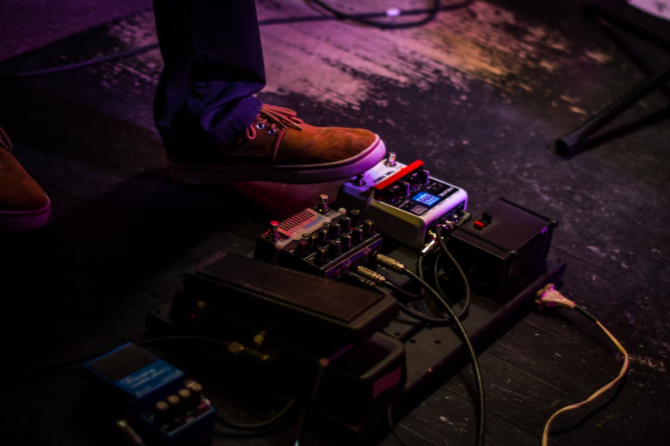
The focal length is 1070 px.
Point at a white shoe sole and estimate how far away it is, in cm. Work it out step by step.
Position in the image: (280, 171)
Edges: (171, 177), (383, 156)
Span in the image = √((383 - 171)² + (177 - 156)²) = 213 px
Real span ≈ 28.5 cm
Depth = focal length × real span / span in the image = 1070 × 28.5 / 213 = 143.2 cm
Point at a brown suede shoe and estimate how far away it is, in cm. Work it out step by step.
Position in the image: (282, 153)
Edges: (169, 163), (383, 144)
Span in the image = √((383 - 169)² + (163 - 144)²) = 215 px
Real span ≈ 28.4 cm
Depth = focal length × real span / span in the image = 1070 × 28.4 / 215 = 141.3 cm
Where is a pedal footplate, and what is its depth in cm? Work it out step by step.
Position in the image: (288, 298)
Edges: (185, 275), (390, 320)
Span in the image = √((390 - 185)² + (320 - 275)²) = 210 px
Real span ≈ 22.0 cm
Depth = focal length × real span / span in the image = 1070 × 22.0 / 210 = 112.1 cm
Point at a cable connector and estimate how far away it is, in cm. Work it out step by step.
Position in the image: (552, 298)
Edges: (535, 293), (574, 304)
Span in the image = √((574 - 535)² + (304 - 293)²) = 41 px
Real span ≈ 4.9 cm
Depth = focal length × real span / span in the image = 1070 × 4.9 / 41 = 127.9 cm
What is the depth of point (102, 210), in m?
1.412
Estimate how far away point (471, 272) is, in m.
1.280
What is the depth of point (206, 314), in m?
1.160
